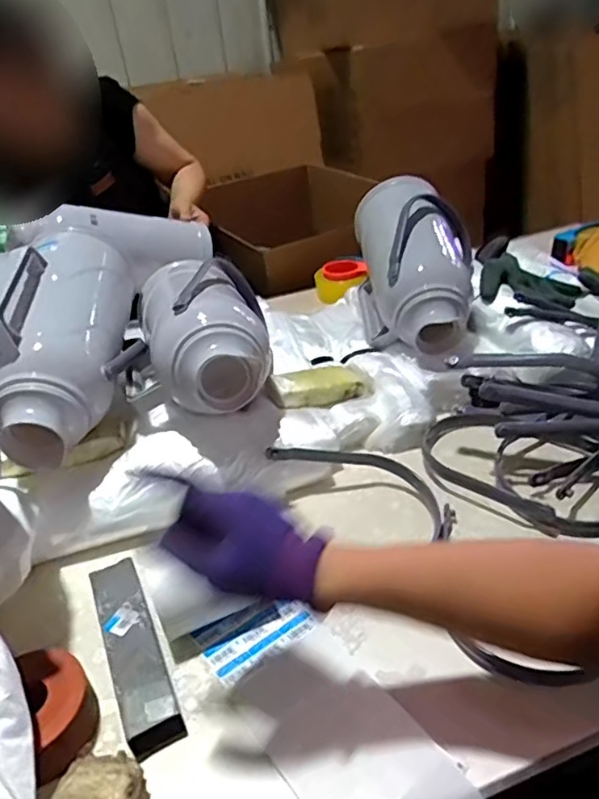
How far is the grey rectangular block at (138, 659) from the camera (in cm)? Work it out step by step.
Edge pixels: (104, 567), (160, 751)
Actual size ≈ 18.5 cm
Size in the image = √((160 - 104)² + (751 - 567)²) = 192 px
Focal length ≈ 590 px
Depth = focal length · actual size / size in the image = 590 · 18.5 / 192 = 56.8 cm
